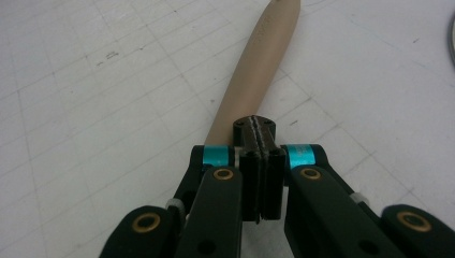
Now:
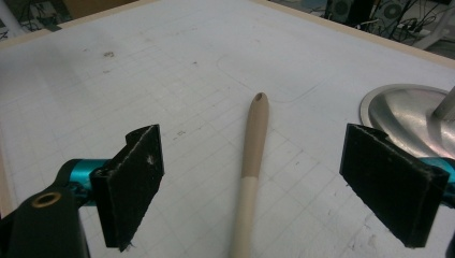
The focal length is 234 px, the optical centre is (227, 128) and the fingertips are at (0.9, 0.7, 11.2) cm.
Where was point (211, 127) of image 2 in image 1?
[160, 47]
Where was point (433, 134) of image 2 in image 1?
out of view
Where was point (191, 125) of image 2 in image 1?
[130, 42]
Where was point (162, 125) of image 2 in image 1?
[90, 41]
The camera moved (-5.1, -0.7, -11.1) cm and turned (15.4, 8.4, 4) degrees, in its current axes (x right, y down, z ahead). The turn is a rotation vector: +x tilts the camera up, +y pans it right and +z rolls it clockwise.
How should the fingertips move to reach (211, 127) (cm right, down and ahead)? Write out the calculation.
Same point in image 1: (160, 47)
Lens distortion: small
Corrected for the turn = (160, 47) rotated by (-15.4, -8.4, -4) degrees = (122, 116)
Shift in x = 122 - 211 = -89 px
Pixels from centre = 122 - 227 = -105 px
Depth = (focal length * move right - pixels from centre * move ahead) / shift = (234 * (-5.1) - (-105) * (-11.1)) / (-89) = (-1193.4 - 1165.5) / (-89) = -2358.9 / (-89) = 26.5 cm
Right of the camera = (x - centre x) * depth / focal length = (211 - 227) * 26.5 / 234 = -1.8 cm
Down from the camera = (y - centre y) * depth / focal length = (127 - 128) * 26.5 / 234 = -0.1 cm
From the fingertips = (right, down, depth) - fingertips = (-1.8, -0.1, 26.5) - (0.9, 0.7, 11.2) = (-2.7, -0.8, 15.3) cm
Between the fingers? no
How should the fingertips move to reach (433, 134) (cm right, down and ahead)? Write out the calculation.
Same point in image 1: out of view, so can't triangulate
Depth ≈ 23.3 cm
Right of the camera ≈ 20.7 cm
Down from the camera ≈ 0.6 cm
From the fingertips = (right, down, depth) - fingertips = (20.7, 0.6, 23.3) - (0.9, 0.7, 11.2) = (19.8, -0.1, 12.1) cm
Between the fingers? no
